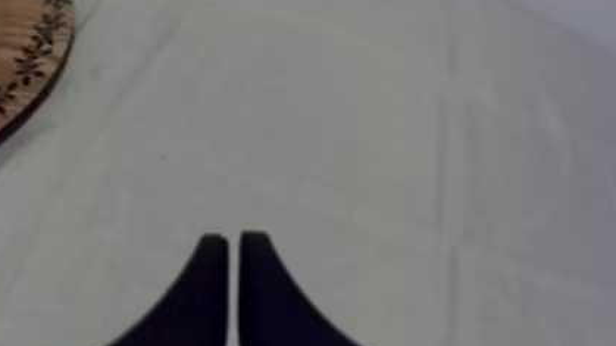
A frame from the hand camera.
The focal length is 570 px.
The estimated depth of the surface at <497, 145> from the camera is 44.0 cm.
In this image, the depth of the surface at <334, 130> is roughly 39.8 cm.
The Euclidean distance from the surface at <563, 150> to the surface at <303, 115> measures 23.6 cm.
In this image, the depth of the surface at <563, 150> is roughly 46.3 cm.
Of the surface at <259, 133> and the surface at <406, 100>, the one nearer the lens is the surface at <259, 133>.
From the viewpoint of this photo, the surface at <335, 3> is 50.5 cm away.
